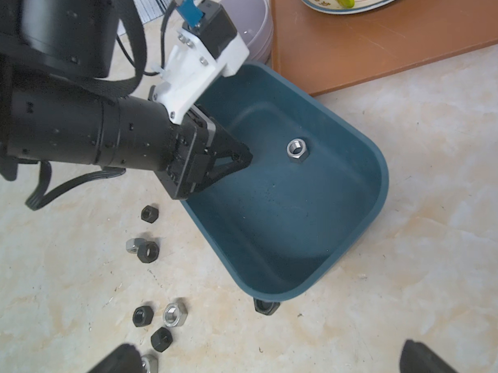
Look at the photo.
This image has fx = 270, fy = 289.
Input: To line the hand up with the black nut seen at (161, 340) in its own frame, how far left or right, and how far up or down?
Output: 0.120m left / 0.176m down
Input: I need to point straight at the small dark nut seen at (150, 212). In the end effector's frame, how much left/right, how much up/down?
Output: 0.165m left / 0.100m down
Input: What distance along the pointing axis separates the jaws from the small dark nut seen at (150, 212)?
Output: 0.255m
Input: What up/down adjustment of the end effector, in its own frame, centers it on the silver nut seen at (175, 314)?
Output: 0.169m down
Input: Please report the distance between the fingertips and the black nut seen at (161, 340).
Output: 0.251m
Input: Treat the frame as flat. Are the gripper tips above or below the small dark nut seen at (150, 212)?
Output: below
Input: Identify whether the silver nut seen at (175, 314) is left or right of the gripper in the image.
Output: left
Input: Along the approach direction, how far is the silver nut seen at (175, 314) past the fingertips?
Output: 0.159m
